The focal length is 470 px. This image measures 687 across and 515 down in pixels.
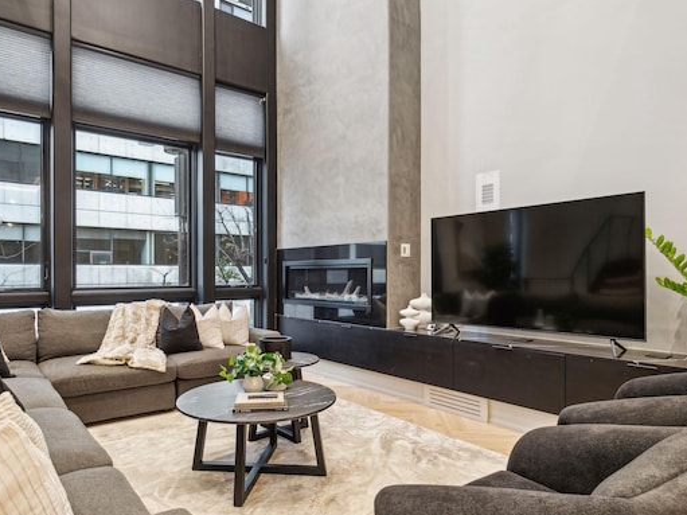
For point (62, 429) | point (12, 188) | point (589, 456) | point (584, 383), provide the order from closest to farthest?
1. point (589, 456)
2. point (62, 429)
3. point (584, 383)
4. point (12, 188)

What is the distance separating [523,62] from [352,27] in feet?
6.16

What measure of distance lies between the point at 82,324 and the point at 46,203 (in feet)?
4.21

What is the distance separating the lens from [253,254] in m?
5.72

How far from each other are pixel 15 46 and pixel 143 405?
340 centimetres

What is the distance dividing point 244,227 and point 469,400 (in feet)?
10.8

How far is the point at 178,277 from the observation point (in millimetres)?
5116

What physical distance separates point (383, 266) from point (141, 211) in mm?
2616

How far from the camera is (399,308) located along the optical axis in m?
4.50

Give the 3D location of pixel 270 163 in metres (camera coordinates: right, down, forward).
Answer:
(-0.90, -1.16, 5.77)

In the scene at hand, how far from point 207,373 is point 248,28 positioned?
13.4ft

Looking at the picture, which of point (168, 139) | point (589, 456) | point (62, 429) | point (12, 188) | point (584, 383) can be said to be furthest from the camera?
point (168, 139)

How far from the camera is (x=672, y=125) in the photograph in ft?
10.1

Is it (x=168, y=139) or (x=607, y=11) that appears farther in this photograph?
(x=168, y=139)

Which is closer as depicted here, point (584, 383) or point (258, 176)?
point (584, 383)

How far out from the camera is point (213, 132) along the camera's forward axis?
17.2ft

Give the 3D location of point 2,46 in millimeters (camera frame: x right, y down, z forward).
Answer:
(-3024, -1867, 4072)

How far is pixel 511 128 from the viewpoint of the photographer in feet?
13.0

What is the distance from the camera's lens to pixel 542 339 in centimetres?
366

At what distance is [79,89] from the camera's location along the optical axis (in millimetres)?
4442

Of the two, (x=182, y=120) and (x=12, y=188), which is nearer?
(x=12, y=188)

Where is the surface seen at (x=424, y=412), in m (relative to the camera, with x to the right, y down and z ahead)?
(0.66, 1.28, 3.85)

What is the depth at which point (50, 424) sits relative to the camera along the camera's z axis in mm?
2147
